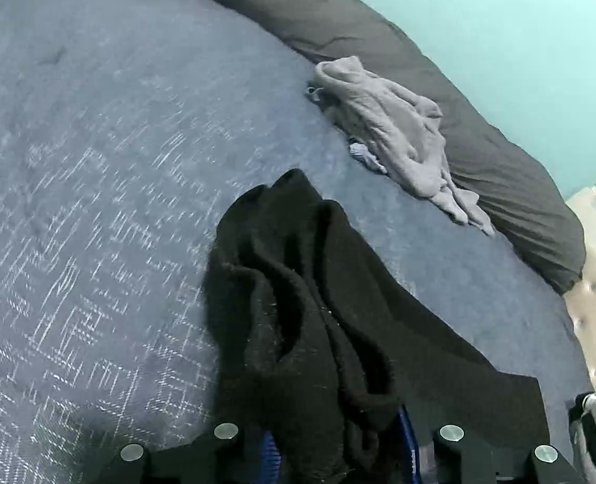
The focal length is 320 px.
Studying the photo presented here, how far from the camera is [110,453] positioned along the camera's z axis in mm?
105

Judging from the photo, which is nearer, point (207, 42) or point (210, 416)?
point (210, 416)

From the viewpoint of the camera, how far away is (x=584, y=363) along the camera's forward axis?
64.8 centimetres

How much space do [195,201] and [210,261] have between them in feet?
0.163

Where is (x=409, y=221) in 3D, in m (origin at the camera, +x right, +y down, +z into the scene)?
(0.162, -0.032, 0.455)

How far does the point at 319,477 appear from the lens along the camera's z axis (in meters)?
0.086

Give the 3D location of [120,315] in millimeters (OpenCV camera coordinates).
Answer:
(-94, 35, 149)

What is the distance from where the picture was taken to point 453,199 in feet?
2.070

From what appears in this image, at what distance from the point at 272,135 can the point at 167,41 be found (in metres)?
0.207

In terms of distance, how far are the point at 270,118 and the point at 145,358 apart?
30.6 cm

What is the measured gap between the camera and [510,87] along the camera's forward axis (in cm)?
80.3

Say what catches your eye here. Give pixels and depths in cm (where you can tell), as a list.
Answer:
- black garment [316,305]
- crumpled light grey garment [389,137]: 47.1 cm
- blue-grey bedcover [49,189]

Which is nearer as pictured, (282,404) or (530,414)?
(282,404)

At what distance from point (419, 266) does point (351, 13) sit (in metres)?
0.608

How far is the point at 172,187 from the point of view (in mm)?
219

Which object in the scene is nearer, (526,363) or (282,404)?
(282,404)

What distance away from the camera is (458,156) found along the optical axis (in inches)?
27.55

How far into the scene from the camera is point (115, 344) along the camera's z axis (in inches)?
5.44
